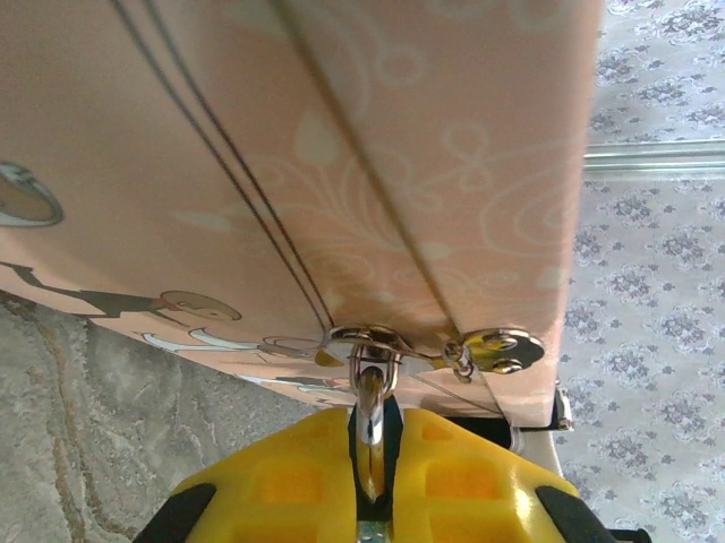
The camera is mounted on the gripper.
Prompt: Pick the nearer of the surface at (634, 272) and the clasp at (363, 337).
Response: the clasp at (363, 337)

Prompt: I want to know how far the surface at (658, 208) is from the camera.
Response: 65.0 cm

Prompt: In terms of depth, which comes first from the camera: the surface at (636, 479) or the surface at (27, 360)?
Response: the surface at (27, 360)

Prompt: Could you estimate how far the surface at (681, 177) is from the camera?
Response: 64.4 cm

